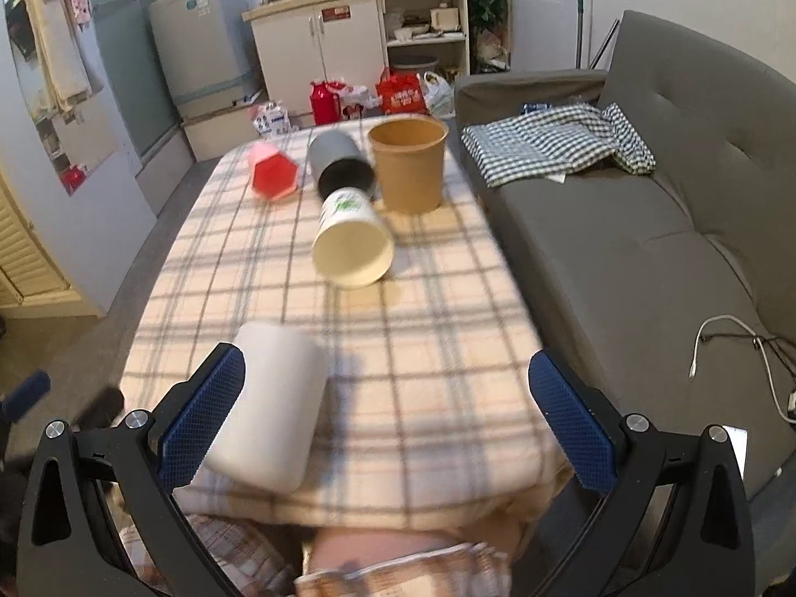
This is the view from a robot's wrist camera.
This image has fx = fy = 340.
### With the gripper camera view in mind, would the brown paper tub at [411, 190] be narrower than 60 millimetres? Return a boolean.
False

### The brown paper tub at [411, 190] is fixed in place; which horizontal direction should the plain white cup at [260, 448] be shifted to reach it?
right

### To get to the plain white cup at [260, 448], which way along the depth axis does the grey cup at [337, 163] move, closer to the camera or farther from it?
closer

